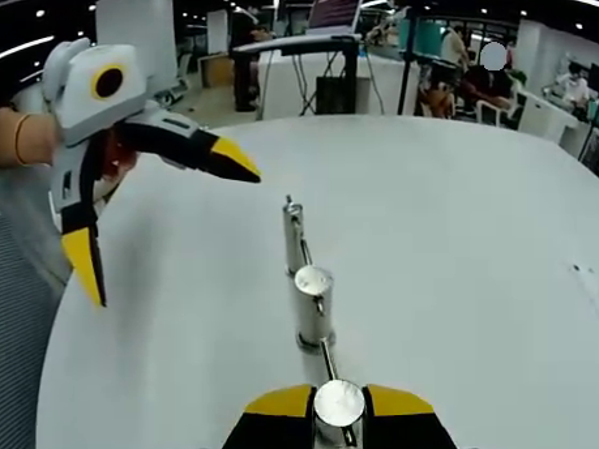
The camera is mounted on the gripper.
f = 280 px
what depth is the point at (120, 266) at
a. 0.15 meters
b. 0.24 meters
b
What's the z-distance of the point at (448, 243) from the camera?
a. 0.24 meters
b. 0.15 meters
a
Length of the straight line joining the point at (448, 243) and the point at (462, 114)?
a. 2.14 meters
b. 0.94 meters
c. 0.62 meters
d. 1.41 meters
a
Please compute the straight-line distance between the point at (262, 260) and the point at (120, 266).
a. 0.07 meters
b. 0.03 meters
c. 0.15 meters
c
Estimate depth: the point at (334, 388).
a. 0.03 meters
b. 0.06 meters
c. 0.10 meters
c
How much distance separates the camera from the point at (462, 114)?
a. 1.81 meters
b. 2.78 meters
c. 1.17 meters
a
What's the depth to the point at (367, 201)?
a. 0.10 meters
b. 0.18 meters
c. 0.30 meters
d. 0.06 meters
c
